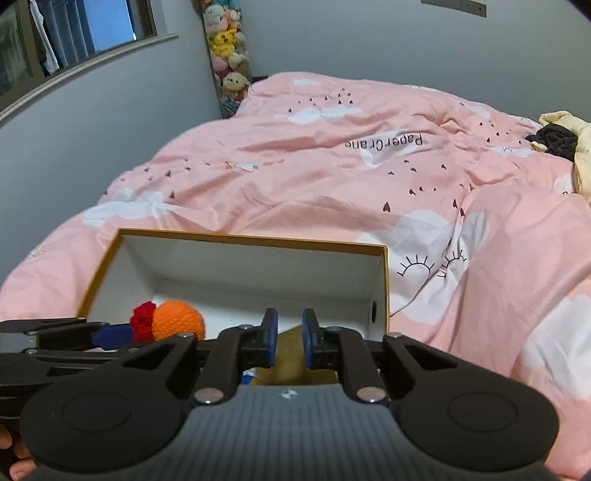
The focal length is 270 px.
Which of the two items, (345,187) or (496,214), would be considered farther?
(345,187)

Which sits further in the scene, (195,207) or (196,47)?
(196,47)

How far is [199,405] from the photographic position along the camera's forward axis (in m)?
0.054

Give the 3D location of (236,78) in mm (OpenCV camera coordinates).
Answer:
(-378, -1178, 1621)

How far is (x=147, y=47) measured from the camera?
3.551 ft

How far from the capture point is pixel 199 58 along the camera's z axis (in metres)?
1.486

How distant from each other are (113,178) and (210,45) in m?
1.113

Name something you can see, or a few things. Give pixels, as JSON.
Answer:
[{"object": "gold box", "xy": [286, 350]}, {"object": "pink duvet", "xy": [369, 166]}]

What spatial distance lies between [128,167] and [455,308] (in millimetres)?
1535

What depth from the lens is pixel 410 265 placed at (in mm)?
322

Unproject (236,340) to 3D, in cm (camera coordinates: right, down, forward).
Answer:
(-1.8, 3.0, 8.6)

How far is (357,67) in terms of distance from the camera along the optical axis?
1.460 m

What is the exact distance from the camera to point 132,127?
1.199m

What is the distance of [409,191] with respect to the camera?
0.346 metres

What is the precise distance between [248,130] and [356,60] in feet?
4.365

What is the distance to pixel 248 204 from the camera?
1.356ft

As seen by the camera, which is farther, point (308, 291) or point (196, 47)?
point (196, 47)

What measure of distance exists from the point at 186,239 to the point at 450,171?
17.26 inches
